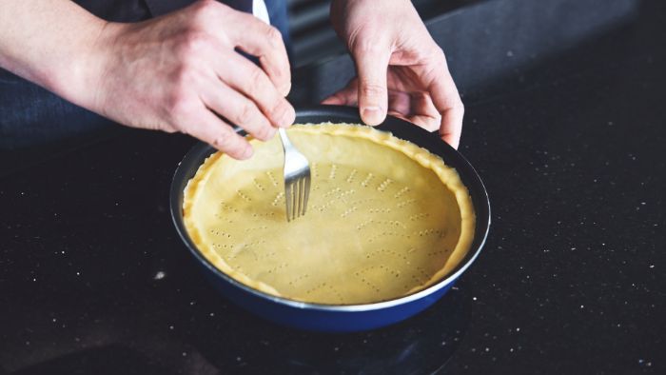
Set the gripper width for the metal fork near column 295, row 179: how wide is it? Report lengths in cm. Format: JSON
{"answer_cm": 2.2}
How wide does the blue baking dish near column 344, row 311 measure? Report lengths in cm. Format: JSON
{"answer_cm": 23.1}
Which one is closer up, the metal fork near column 295, row 179 or the blue baking dish near column 344, row 311? Format: JSON
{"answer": "blue baking dish"}
